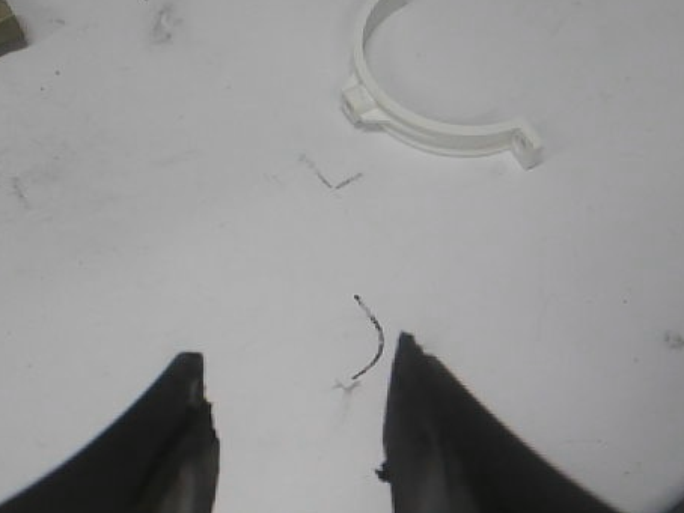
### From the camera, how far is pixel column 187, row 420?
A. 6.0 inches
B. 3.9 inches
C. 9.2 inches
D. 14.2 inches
B

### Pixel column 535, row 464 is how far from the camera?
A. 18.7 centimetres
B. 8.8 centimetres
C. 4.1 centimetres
B

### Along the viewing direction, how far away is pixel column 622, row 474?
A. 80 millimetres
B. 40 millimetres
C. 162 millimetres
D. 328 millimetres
D

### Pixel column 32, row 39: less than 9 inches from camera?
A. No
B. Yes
A

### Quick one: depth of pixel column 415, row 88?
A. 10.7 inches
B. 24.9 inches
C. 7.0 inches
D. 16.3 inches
D

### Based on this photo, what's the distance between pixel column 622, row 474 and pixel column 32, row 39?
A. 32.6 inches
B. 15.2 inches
B

